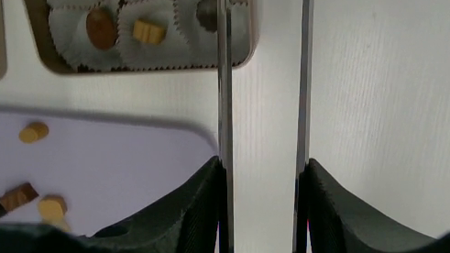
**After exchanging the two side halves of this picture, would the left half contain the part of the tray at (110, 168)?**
No.

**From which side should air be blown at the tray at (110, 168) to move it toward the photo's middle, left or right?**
Left.

